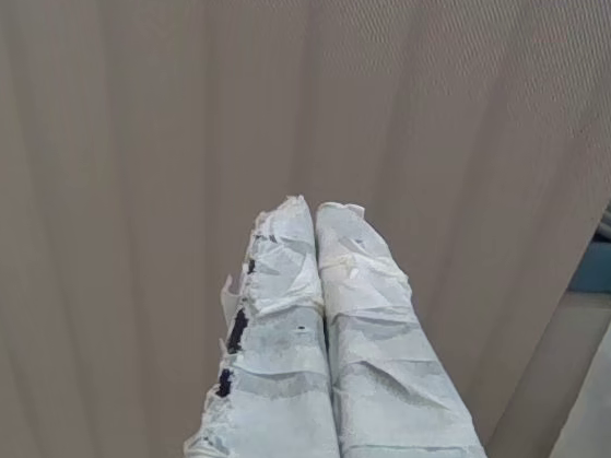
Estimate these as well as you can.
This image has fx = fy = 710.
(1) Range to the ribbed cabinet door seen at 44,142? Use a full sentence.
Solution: The z-distance from the camera to the ribbed cabinet door seen at 44,142 is 34.4 cm.
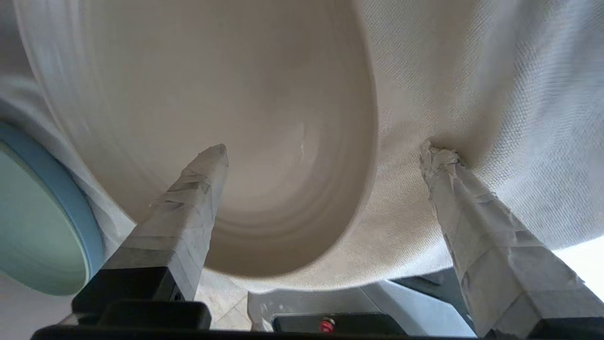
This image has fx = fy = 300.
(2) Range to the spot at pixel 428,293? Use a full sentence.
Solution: The z-distance from the camera to the spot at pixel 428,293 is 44.2 cm.
